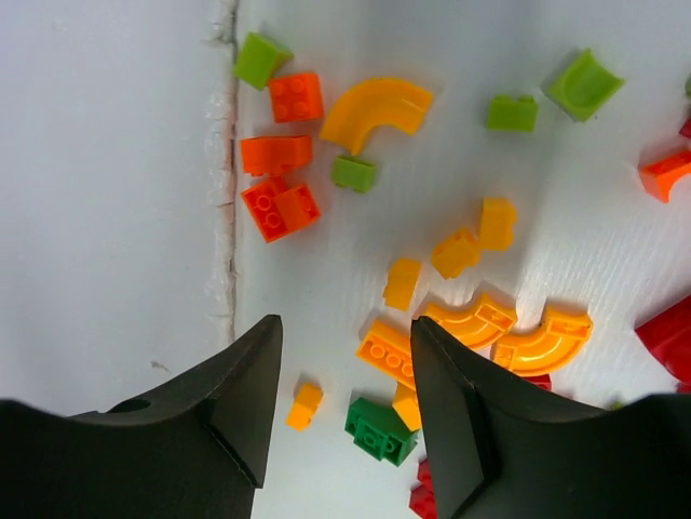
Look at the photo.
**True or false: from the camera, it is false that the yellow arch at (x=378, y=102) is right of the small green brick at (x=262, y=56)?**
False

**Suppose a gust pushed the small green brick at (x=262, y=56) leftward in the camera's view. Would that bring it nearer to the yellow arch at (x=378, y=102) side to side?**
No

